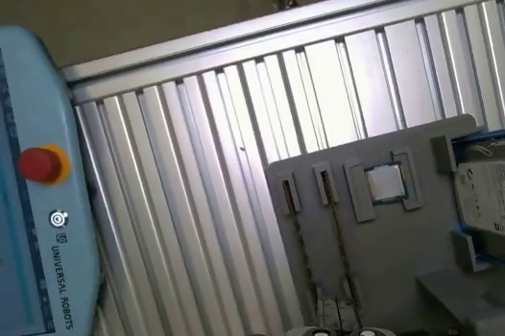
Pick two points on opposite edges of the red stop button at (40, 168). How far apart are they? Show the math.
Actual size: about 2.9 cm
Edge pixels: (40, 148), (40, 182)
Apparent size = 182 - 148 = 34 px
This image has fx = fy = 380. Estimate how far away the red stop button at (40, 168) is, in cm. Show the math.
Depth = focal length * actual size / apparent size = 380 * 2.9 / 34 = 32.4 cm
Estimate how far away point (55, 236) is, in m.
0.34
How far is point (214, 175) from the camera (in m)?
0.37
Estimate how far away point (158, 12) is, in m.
1.12
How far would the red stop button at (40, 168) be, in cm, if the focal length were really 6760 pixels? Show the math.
Depth = focal length * actual size / apparent size = 6760 * 2.9 / 34 = 576.6 cm
